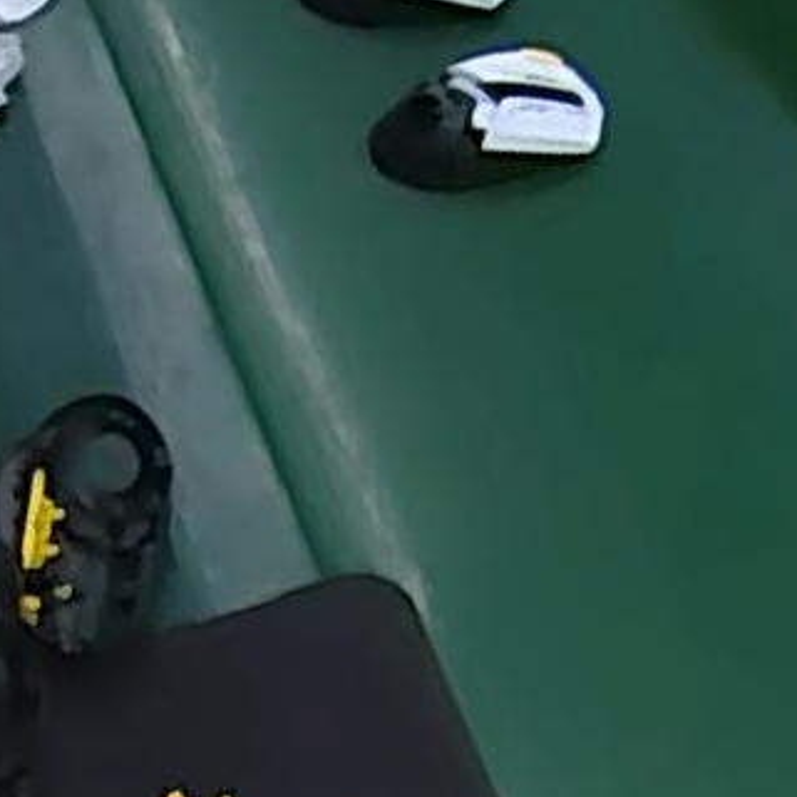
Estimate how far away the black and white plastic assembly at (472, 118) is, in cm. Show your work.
Endpoints: (368, 151), (598, 92)
Physical size ~ 12.6 cm
Size in the image = sqrt((598 - 368)**2 + (151 - 92)**2) = 237 px
Focal length ~ 1700 px
Distance from the camera = focal length * physical size / size in the image = 1700 * 12.6 / 237 = 90.4 cm
